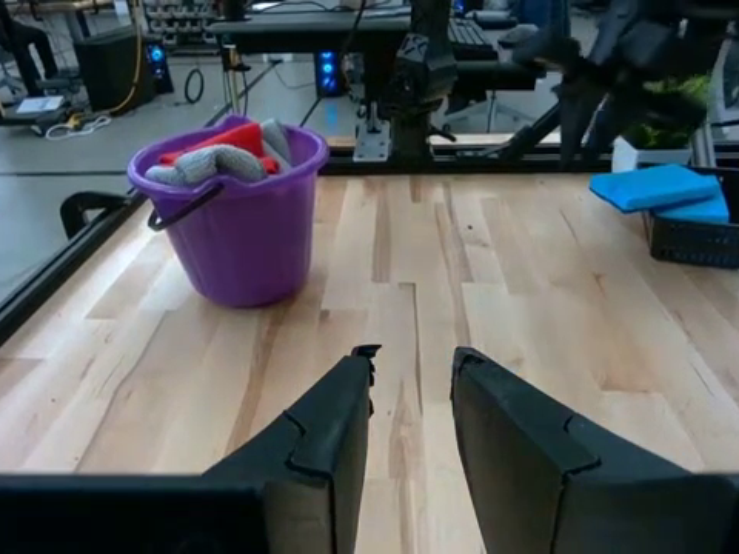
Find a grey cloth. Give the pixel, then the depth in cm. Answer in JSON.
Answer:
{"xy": [190, 162], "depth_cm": 34.6}

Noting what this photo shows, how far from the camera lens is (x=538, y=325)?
0.423 meters

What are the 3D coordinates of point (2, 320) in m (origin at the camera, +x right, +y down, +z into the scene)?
(-0.319, 0.038, 0.426)

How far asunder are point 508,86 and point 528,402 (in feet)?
3.638

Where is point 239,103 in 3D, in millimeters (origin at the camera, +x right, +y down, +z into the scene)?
(-341, -454, 1305)

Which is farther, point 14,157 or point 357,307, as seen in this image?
point 14,157

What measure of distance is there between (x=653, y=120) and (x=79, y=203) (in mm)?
632

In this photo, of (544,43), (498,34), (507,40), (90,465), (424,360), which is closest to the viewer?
(90,465)

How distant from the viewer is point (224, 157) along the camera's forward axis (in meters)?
0.346

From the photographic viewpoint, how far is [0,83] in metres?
3.644

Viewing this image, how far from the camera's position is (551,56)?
17.02 inches

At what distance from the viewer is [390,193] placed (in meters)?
0.658

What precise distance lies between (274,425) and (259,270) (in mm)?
361

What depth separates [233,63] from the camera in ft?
3.914

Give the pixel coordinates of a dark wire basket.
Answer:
[715,233]

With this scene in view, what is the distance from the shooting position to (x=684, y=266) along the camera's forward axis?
0.492 meters

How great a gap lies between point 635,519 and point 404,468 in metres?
0.282

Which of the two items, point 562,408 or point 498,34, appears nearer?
point 562,408

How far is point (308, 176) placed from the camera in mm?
403
